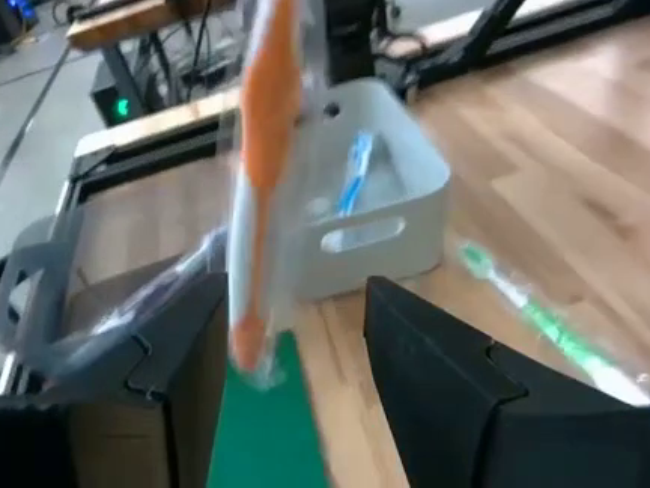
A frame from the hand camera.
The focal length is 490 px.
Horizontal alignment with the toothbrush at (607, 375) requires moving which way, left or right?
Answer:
right
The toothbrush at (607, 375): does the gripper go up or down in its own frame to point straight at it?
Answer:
down
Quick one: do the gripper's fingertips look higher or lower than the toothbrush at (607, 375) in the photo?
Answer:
higher
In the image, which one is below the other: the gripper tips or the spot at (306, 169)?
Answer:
the gripper tips
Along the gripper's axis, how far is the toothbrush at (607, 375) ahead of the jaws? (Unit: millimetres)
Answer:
138 millimetres
